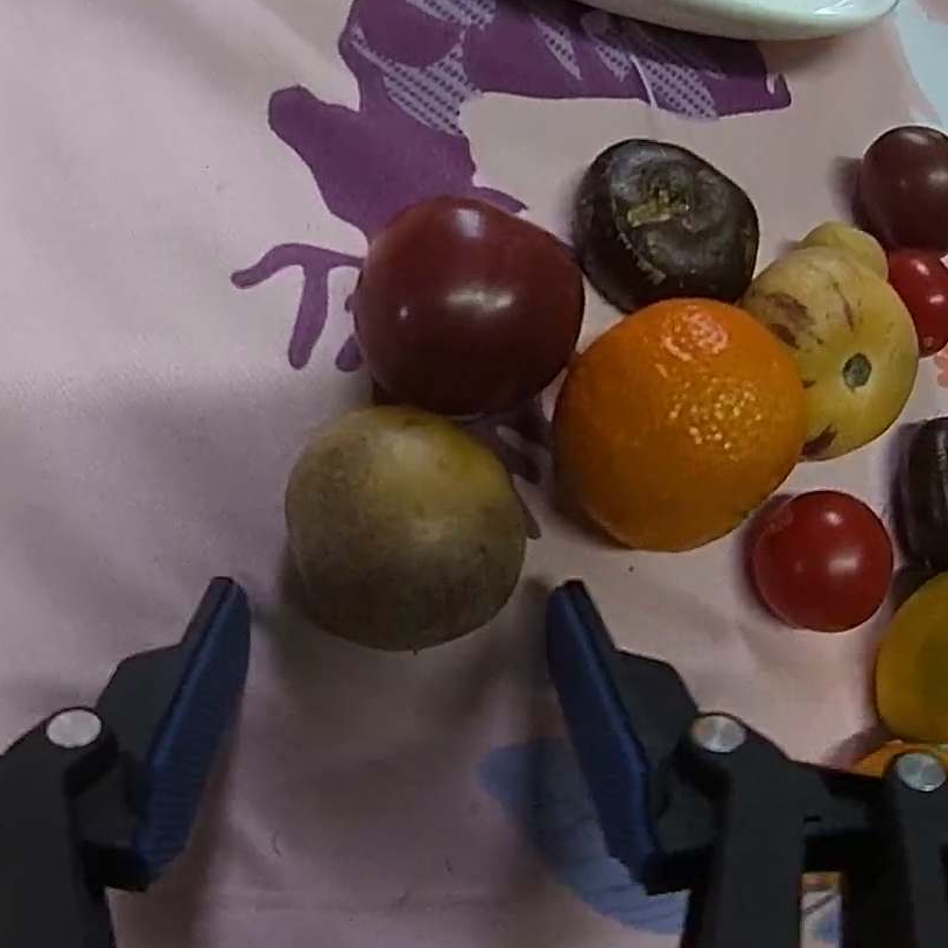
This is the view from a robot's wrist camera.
- the dark red tomato seen at x=471, y=300 depth value: 11.3 centimetres
- the brown-green round fruit seen at x=407, y=529 width: 4.0 centimetres
